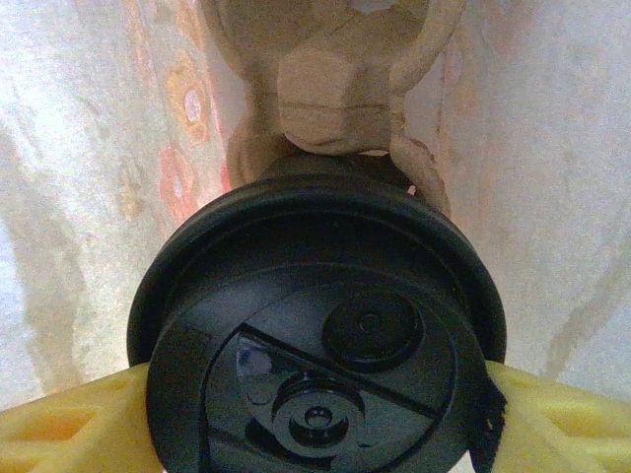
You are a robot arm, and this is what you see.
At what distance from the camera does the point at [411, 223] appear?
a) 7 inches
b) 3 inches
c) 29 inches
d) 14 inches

b

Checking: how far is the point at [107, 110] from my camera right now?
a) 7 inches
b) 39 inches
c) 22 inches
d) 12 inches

a

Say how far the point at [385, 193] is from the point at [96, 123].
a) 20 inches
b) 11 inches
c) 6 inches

c

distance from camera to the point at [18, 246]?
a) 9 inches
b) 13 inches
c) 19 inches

a

